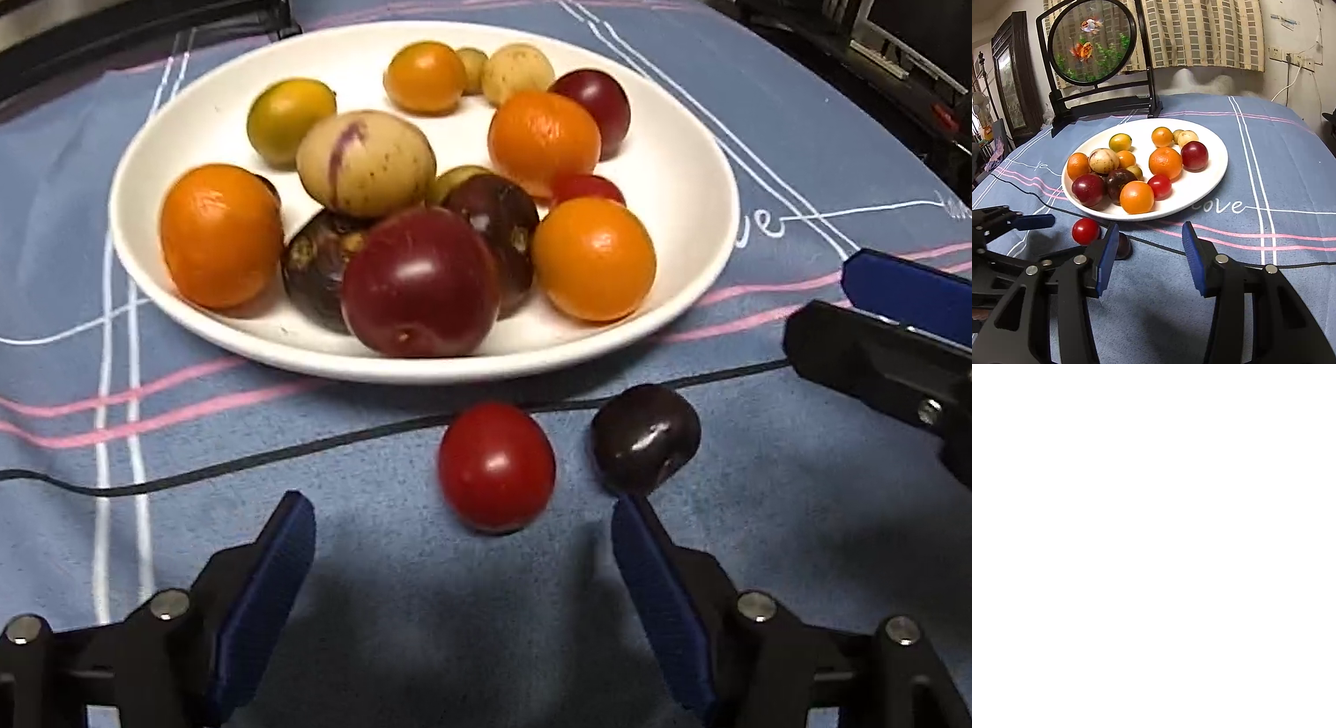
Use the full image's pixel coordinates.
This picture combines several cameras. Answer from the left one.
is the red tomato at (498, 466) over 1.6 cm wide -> Yes.
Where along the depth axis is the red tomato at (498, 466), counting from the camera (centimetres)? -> 13
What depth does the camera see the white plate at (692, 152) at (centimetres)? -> 22
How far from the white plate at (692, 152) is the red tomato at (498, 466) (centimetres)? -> 18
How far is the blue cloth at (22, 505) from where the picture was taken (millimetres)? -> 123
